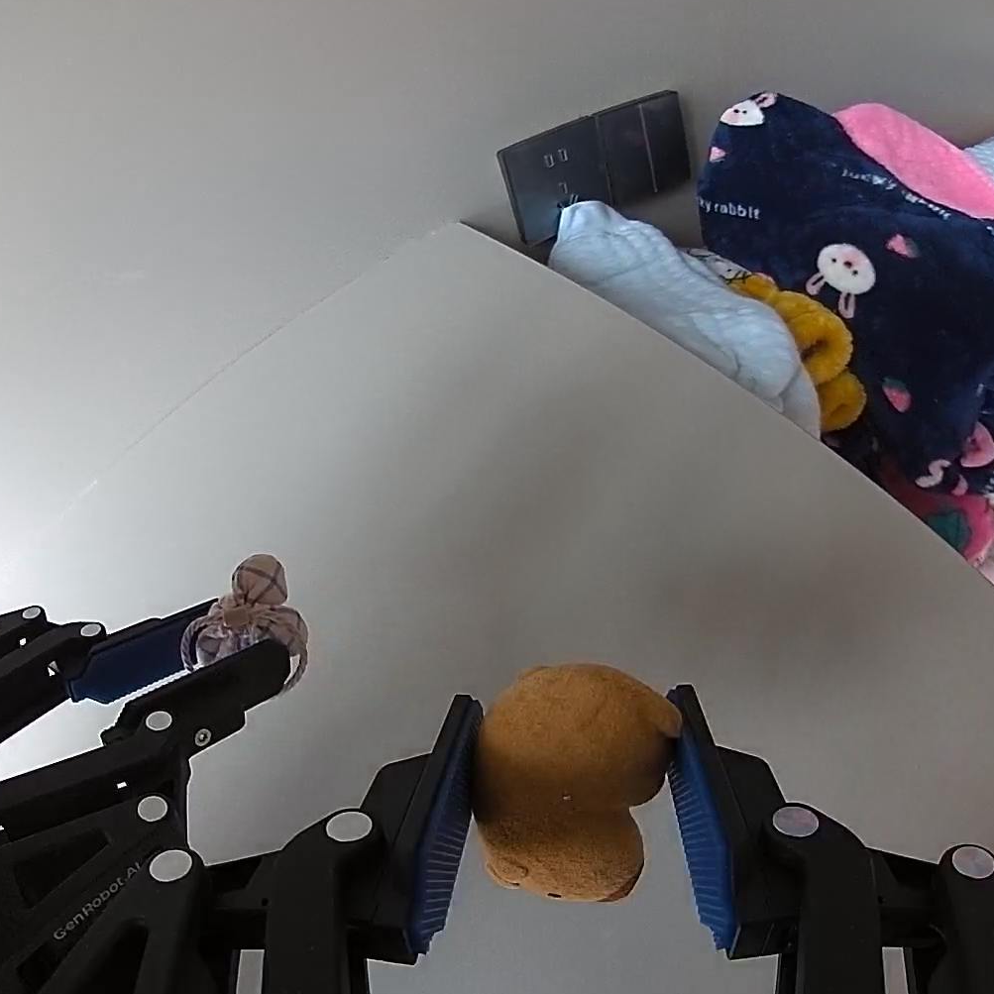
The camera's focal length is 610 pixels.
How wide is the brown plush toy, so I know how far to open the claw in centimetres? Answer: 3.1 cm
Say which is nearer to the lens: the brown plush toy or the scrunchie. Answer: The brown plush toy
